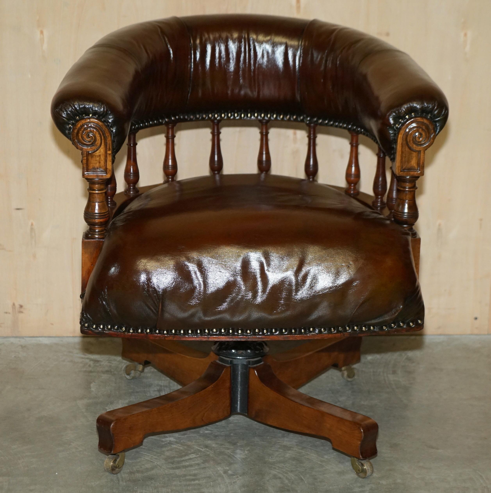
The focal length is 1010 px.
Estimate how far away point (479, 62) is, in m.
2.044
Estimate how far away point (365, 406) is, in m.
1.849
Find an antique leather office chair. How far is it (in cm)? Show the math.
Pixel: (248, 222)
Opposite edges: (241, 412), (251, 15)
Apparent size = sqrt((251 - 241)^2 + (412 - 15)^2) = 397 px
True size ≈ 61.8 cm
Distance from the camera = focal length * true size / apparent size = 1010 * 61.8 / 397 = 157.2 cm
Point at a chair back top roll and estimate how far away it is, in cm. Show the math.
Pixel: (246, 76)
Opposite edges: (66, 76), (438, 88)
Apparent size = sqrt((438 - 66)^2 + (88 - 76)^2) = 372 px
True size ≈ 66.5 cm
Distance from the camera = focal length * true size / apparent size = 1010 * 66.5 / 372 = 180.6 cm
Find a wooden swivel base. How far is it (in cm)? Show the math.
Pixel: (239, 394)
Opposite edges: (97, 419), (369, 417)
Apparent size = sqrt((369 - 97)^2 + (419 - 417)^2) = 272 px
True size ≈ 45.6 cm
Distance from the camera = focal length * true size / apparent size = 1010 * 45.6 / 272 = 169.3 cm
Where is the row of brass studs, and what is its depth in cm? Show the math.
Pixel: (250, 330)
Opposite edges: (82, 328), (420, 325)
Apparent size = sqrt((420 - 82)^2 + (328 - 325)^2) = 338 px
True size ≈ 49.5 cm
Distance from the camera = focal length * true size / apparent size = 1010 * 49.5 / 338 = 147.9 cm
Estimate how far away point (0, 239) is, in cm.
210.9
